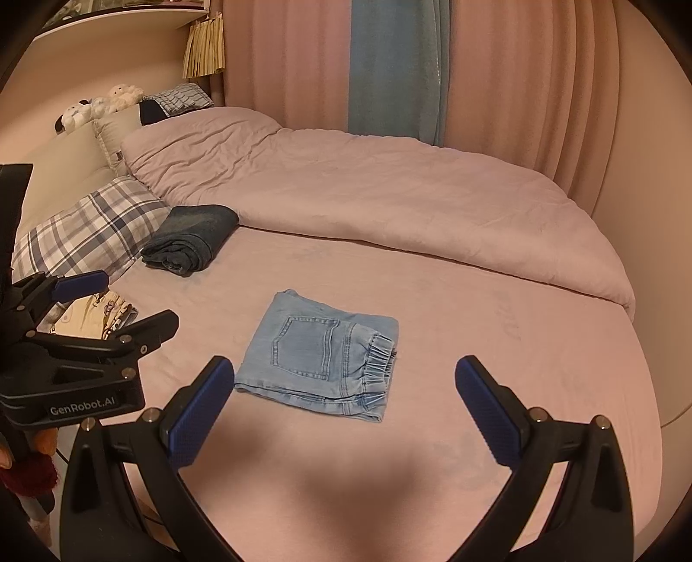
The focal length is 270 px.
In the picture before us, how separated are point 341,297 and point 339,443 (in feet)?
0.925

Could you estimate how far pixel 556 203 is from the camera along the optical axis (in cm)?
72.7

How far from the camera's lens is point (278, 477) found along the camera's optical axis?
0.276 m

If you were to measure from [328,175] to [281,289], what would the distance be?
451mm

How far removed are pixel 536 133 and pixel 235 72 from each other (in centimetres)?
171.8

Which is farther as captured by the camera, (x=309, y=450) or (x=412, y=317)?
(x=412, y=317)

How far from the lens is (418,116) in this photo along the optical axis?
1056mm

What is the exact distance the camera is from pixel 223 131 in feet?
3.097

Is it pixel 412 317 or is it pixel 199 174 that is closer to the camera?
pixel 412 317

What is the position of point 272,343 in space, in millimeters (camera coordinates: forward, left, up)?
(413, 115, -93)

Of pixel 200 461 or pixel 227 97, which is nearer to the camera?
pixel 200 461

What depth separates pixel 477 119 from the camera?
94.8cm

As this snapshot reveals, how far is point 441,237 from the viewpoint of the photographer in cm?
57.3

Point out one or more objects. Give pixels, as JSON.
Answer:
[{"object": "plaid pillow", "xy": [86, 229]}]

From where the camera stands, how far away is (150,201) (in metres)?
0.685

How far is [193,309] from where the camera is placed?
49.3 cm

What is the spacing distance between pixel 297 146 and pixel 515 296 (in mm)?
1004

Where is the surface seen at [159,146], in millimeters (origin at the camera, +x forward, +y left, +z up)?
(738, 705, 533)
